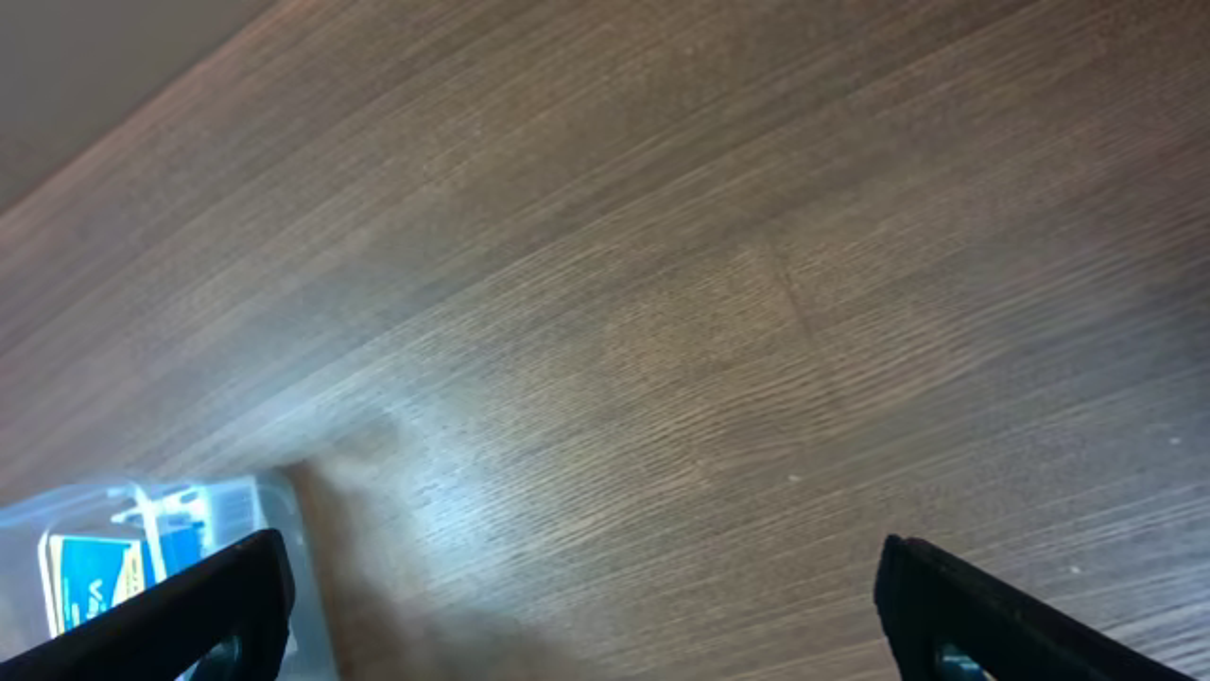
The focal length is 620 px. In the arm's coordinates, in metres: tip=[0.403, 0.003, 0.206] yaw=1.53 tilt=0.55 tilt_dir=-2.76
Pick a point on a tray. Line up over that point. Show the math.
Tray: at (180, 515)
Going straight down, the gripper lands at: (708, 439)
Offset right in the picture ~ -0.268 m
Offset up in the picture ~ -0.042 m
Picture right, in the arm's axes = (cos(yaw), sin(yaw)) = (cos(1.53), sin(1.53)) = (0.041, 0.999)
Picture up, in the arm's axes = (-sin(yaw), cos(yaw)) = (-0.999, 0.041)
Move = offset right * picture right + offset up * picture up = -0.268 * (0.041, 0.999) + (-0.042) * (-0.999, 0.041) = (0.031, -0.269) m
Target = tip + move = (0.403, 0.003) + (0.031, -0.269) = (0.434, -0.266) m
Length of the move = sqrt(0.031**2 + (-0.269)**2) = 0.271 m
Already lined up (within 0.02 m)? 0.271 >= 0.02, so no
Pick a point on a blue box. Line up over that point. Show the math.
Blue box: at (93, 572)
Going straight down, the gripper lands at: (708, 439)
Offset right in the picture ~ -0.301 m
Offset up in the picture ~ -0.069 m
Picture right, in the arm's axes = (cos(yaw), sin(yaw)) = (cos(1.53), sin(1.53)) = (0.041, 0.999)
Picture up, in the arm's axes = (-sin(yaw), cos(yaw)) = (-0.999, 0.041)
Move = offset right * picture right + offset up * picture up = -0.301 * (0.041, 0.999) + (-0.069) * (-0.999, 0.041) = (0.057, -0.304) m
Target = tip + move = (0.403, 0.003) + (0.057, -0.304) = (0.460, -0.301) m
Length of the move = sqrt(0.057**2 + (-0.304)**2) = 0.309 m
Already lined up (within 0.02 m)? 0.309 >= 0.02, so no
